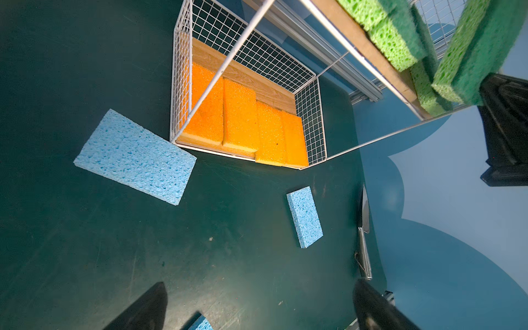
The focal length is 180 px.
I need to point straight at the green sponge at column 435, row 104. How much left/right, how much up/down?
[A] right by 20 cm and up by 6 cm
[B] left by 20 cm and down by 6 cm
[C] left by 20 cm and up by 6 cm
[D] right by 20 cm and down by 6 cm
[A]
Relative to the gripper's current aim, how far over and up or down is the blue sponge at column 125, row 154?
[A] left by 17 cm and up by 1 cm
[B] right by 17 cm and up by 1 cm
[A]
How far away does the green sponge at column 435, row 104 sit from the point where this was shot?
[A] 12 cm
[B] 21 cm
[B]
